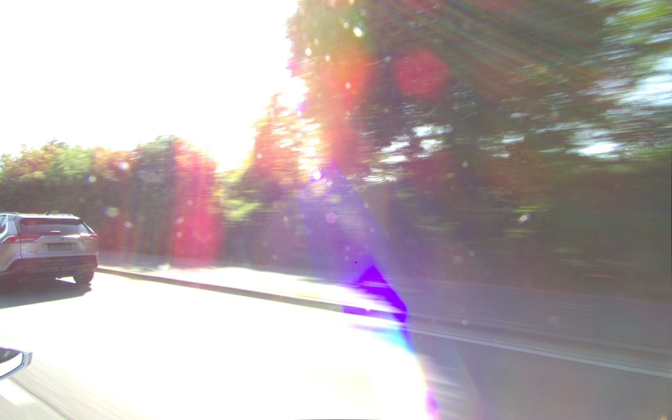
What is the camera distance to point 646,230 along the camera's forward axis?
22.7 ft

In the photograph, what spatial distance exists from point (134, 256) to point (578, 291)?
1373 centimetres

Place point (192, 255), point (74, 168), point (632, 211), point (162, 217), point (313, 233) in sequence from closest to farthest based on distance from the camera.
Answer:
point (632, 211)
point (313, 233)
point (192, 255)
point (162, 217)
point (74, 168)

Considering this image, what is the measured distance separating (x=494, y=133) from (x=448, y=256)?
4.17 metres

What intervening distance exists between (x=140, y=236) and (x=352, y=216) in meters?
9.91

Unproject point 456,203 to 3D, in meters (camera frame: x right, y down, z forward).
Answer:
(3.00, -0.30, 8.63)

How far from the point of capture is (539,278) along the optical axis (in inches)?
286

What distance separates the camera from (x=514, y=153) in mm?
7396

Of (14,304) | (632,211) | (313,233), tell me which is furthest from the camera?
(313,233)

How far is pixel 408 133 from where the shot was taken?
7.43 m

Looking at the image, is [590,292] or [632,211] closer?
[590,292]

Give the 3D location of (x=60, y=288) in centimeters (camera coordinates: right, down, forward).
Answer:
(-622, 155, 775)

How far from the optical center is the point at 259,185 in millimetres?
12005

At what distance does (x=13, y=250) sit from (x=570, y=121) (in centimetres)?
1121

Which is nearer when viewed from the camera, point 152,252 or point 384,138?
point 384,138

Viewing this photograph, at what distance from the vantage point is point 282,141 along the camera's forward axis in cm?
1673

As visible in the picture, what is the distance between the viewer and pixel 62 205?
1870cm

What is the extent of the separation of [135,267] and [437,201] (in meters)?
9.12

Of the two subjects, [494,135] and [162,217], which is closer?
[494,135]

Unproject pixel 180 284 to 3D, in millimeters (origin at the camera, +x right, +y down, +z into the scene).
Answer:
(-3829, 1601, 8461)

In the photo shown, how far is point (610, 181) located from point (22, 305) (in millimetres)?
12422

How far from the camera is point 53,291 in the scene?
24.2 feet

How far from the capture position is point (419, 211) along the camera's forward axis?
932 centimetres
